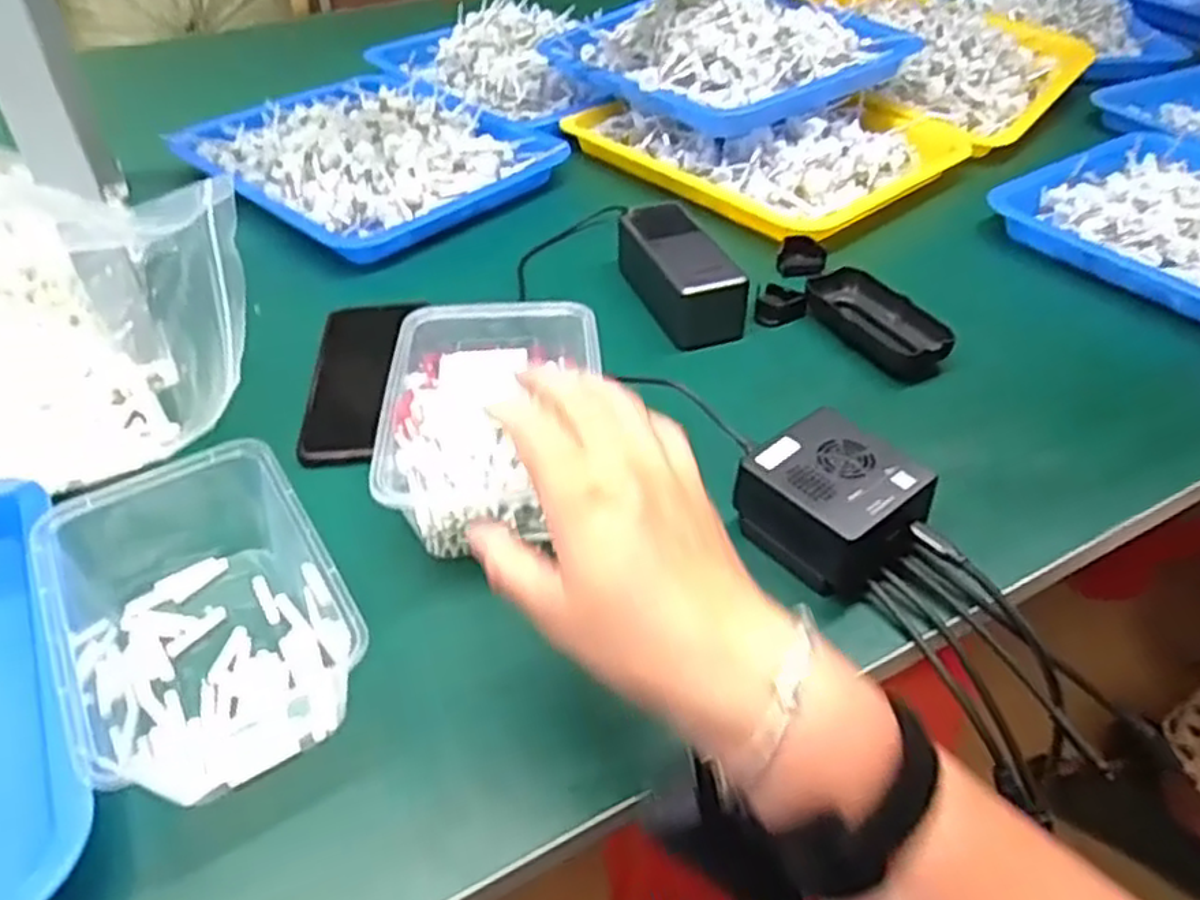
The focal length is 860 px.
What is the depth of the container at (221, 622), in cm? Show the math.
Endpoints: (144, 472), (254, 779)
Physical size ≈ 15.4 cm
Size in pixels = √((254 - 144)² + (779 - 472)²) = 326 px
Distance from the camera = focal length · physical size / size in pixels = 860 · 15.4 / 326 = 40.6 cm
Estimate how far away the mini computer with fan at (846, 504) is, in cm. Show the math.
Endpoints: (758, 450), (902, 553)
Physical size ≈ 9.5 cm
Size in pixels = √((902 - 758)² + (553 - 450)²) = 177 px
Distance from the camera = focal length · physical size / size in pixels = 860 · 9.5 / 177 = 46.2 cm
